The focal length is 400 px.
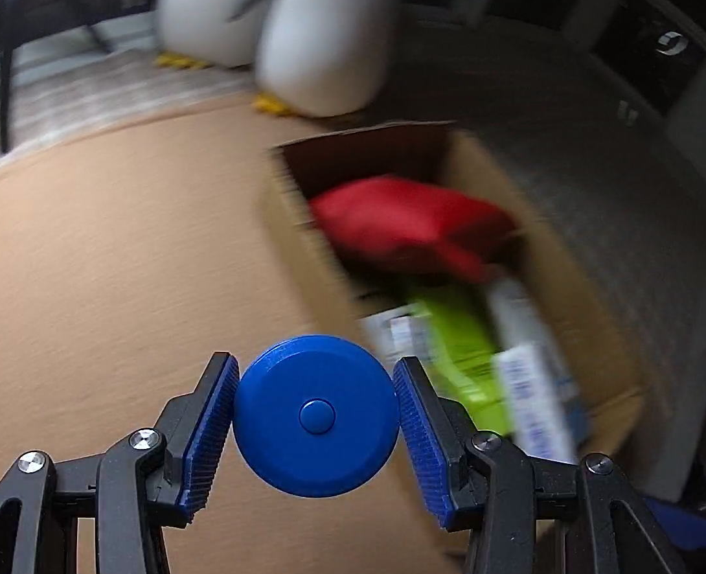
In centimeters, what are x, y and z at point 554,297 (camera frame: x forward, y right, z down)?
(27.5, 15.3, 1.0)

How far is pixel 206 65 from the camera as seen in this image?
36.1 cm

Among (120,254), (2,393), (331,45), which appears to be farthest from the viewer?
(331,45)

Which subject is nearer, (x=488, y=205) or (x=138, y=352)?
(x=138, y=352)

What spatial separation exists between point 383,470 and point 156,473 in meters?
0.167

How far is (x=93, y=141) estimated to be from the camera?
26.5cm

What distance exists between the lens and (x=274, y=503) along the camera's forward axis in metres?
0.185

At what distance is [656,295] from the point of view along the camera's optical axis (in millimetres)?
402

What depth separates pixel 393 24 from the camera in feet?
0.949

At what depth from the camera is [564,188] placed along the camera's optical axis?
1.454 feet

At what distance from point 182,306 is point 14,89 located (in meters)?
0.340

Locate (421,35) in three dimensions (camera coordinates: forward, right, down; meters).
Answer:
(0.582, 0.128, -0.428)

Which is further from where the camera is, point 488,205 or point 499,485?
point 488,205

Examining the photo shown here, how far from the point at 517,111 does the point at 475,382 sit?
18.51 inches

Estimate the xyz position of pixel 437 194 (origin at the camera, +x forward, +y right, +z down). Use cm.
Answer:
(25.1, 5.6, -5.9)

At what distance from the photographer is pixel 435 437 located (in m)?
0.085

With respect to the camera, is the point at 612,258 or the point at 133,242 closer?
the point at 133,242

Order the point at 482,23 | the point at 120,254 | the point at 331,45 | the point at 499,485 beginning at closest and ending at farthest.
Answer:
1. the point at 499,485
2. the point at 120,254
3. the point at 331,45
4. the point at 482,23

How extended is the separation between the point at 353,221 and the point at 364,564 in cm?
19.8

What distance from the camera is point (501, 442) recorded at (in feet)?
0.270

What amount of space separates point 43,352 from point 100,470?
17.3 cm

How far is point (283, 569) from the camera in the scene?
167 mm

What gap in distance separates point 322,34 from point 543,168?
328 mm
